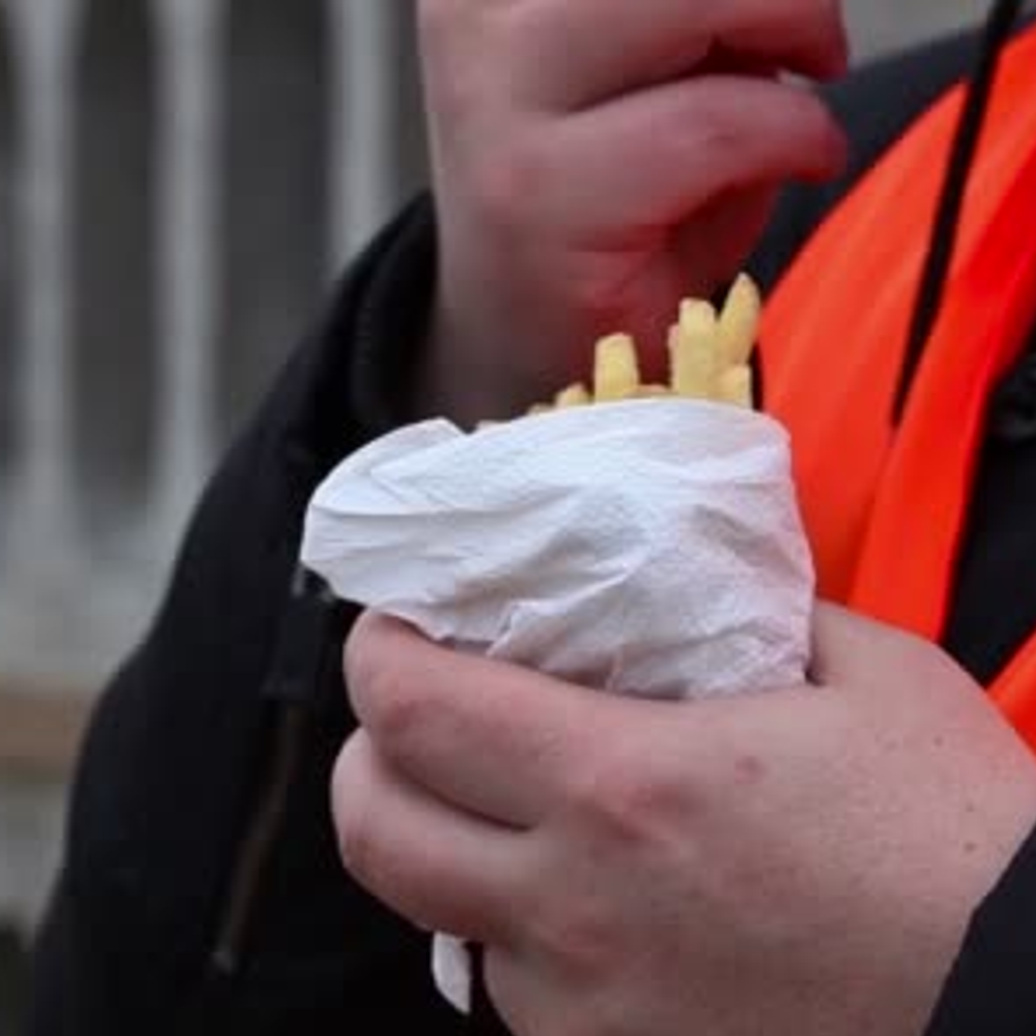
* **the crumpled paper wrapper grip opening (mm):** 77
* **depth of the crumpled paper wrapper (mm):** 908
